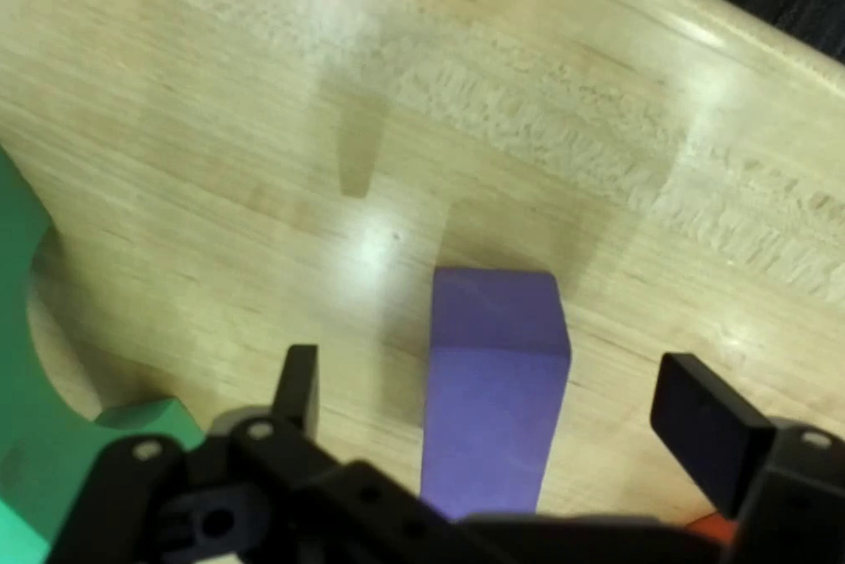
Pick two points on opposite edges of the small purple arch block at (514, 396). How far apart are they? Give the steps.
Actual size ≈ 3.6 cm
Endpoints: (427, 390), (562, 400)
Size in pixels = √((562 - 427)² + (400 - 390)²) = 135 px
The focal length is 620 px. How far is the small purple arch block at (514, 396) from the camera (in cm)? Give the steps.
Distance from the camera = focal length × actual size / size in pixels = 620 × 3.6 / 135 = 16.5 cm
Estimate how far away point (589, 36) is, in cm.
15.2
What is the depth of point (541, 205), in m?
0.180
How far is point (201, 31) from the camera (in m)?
0.161
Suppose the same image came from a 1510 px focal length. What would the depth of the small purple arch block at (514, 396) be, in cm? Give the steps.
Distance from the camera = focal length × actual size / size in pixels = 1510 × 3.6 / 135 = 40.3 cm
